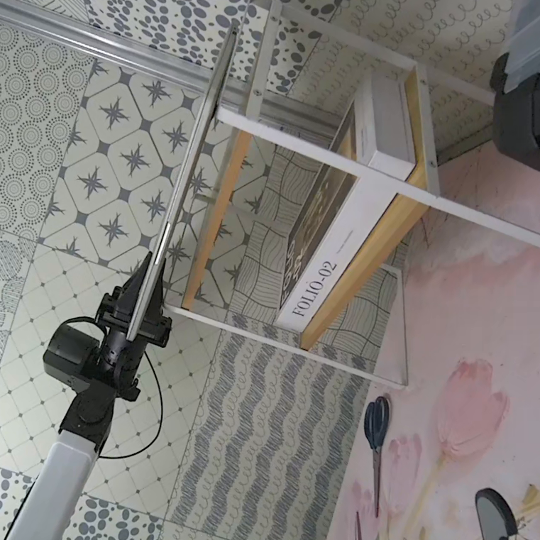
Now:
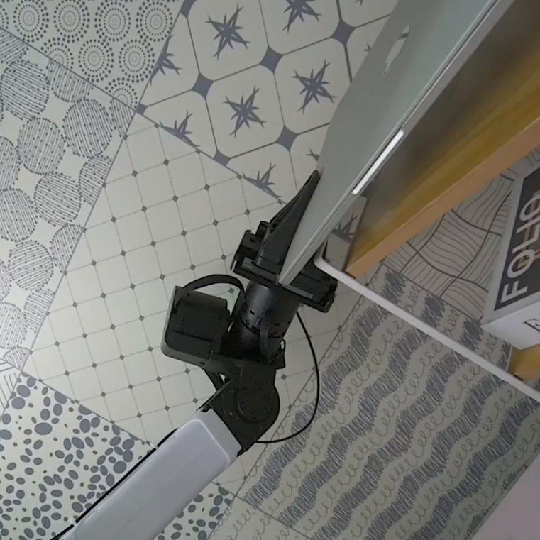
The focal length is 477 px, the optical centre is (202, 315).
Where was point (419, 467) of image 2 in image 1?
[295, 455]
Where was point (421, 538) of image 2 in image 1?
[313, 514]
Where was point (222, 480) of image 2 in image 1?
[150, 508]
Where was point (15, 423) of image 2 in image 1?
out of view
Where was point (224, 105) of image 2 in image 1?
[98, 228]
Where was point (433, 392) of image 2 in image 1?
[287, 393]
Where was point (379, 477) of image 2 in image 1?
[268, 471]
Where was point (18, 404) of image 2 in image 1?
out of view
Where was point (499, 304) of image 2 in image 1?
[281, 306]
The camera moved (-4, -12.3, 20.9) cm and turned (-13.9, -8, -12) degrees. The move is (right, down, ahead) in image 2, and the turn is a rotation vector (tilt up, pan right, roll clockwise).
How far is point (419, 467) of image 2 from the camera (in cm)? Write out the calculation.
In image 1: (295, 455)
Lens distortion: small, but non-square pixels can throw off triangulation
Depth by eye: about 63.1 cm
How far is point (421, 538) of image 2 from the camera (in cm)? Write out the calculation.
In image 1: (313, 514)
Lens distortion: small, but non-square pixels can throw off triangulation
Depth by eye: about 65.8 cm
